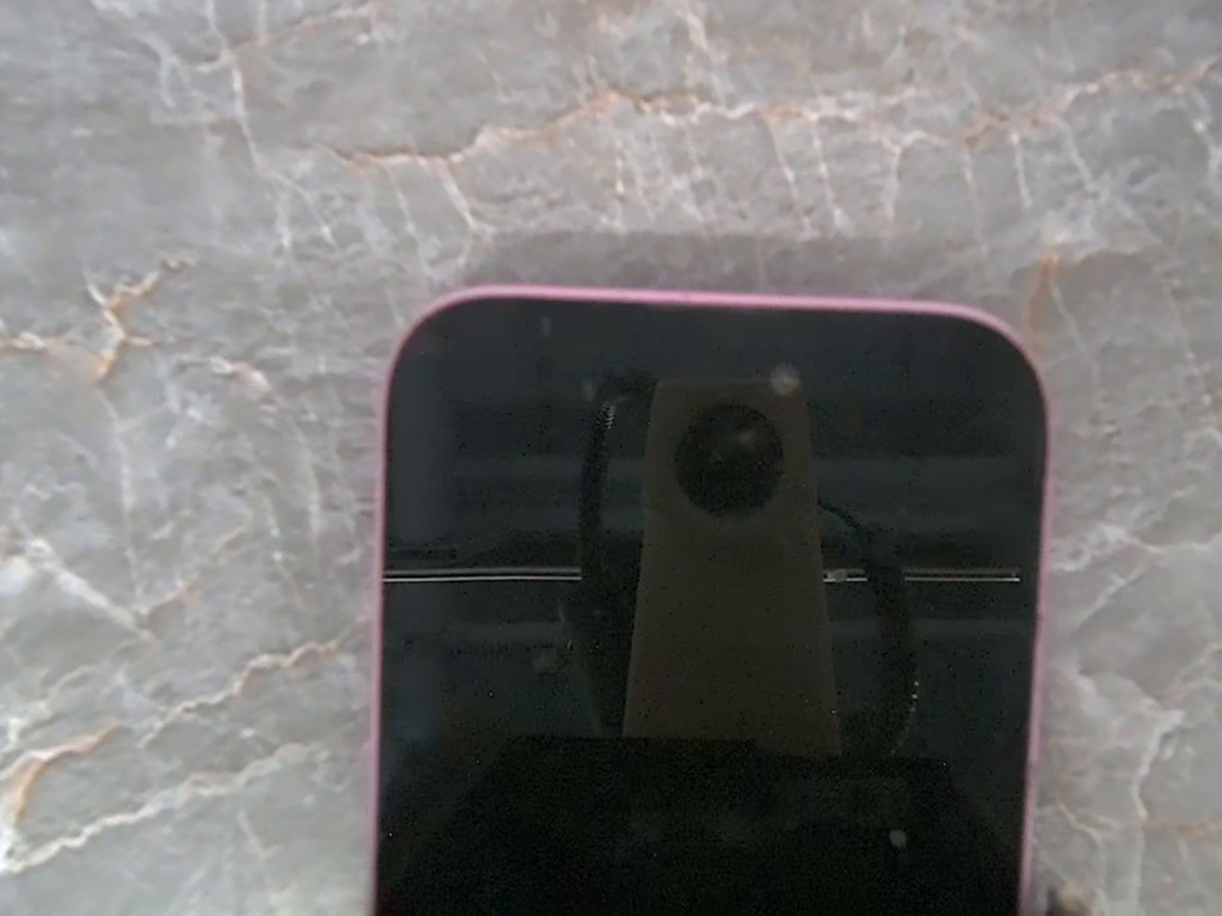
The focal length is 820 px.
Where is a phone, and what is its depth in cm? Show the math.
Pixel: (714, 562)
Endpoints: (377, 769), (1030, 793)
Span in pixels = sqrt((1030 - 377)^2 + (793 - 769)^2) = 653 px
Real span: about 7.2 cm
Distance from the camera = focal length * real span / span in pixels = 820 * 7.2 / 653 = 9.0 cm
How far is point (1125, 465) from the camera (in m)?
0.095
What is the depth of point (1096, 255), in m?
0.095
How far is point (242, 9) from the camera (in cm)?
9.5
